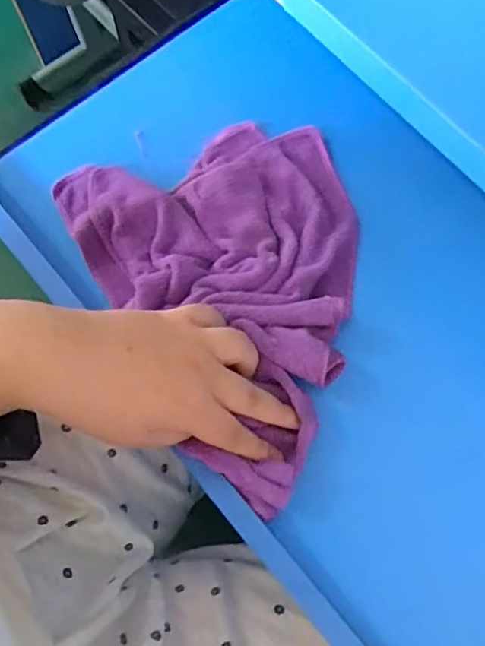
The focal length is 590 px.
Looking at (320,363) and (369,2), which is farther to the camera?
(369,2)

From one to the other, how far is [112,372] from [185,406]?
0.04 meters

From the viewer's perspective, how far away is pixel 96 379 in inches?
12.04

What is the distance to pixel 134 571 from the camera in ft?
1.32

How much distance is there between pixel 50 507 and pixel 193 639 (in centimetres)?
12.8

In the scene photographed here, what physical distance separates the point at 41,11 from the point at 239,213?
1.07 metres

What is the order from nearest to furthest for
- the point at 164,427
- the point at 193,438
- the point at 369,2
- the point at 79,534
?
the point at 164,427
the point at 193,438
the point at 79,534
the point at 369,2

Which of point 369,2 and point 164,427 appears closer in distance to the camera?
point 164,427

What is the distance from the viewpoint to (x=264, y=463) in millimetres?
363

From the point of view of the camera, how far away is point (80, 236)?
0.44m

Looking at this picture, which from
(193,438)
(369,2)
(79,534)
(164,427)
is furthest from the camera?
(369,2)

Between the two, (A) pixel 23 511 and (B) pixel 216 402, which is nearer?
(B) pixel 216 402

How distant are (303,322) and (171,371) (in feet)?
0.35

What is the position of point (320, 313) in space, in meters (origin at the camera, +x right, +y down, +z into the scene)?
(0.050, -0.006, 0.383)

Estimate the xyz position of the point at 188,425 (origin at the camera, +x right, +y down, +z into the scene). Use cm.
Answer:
(-3.0, 5.8, 33.0)

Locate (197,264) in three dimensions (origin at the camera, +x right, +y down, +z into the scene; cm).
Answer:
(-3.1, -4.0, 41.9)

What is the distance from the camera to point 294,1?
14.81 inches

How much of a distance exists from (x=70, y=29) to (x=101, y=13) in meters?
0.14

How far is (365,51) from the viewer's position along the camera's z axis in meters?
0.36

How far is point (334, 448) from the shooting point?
390 mm

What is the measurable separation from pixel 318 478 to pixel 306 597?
7.4cm

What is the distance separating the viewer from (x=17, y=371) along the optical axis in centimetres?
30.6

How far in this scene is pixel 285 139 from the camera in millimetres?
461
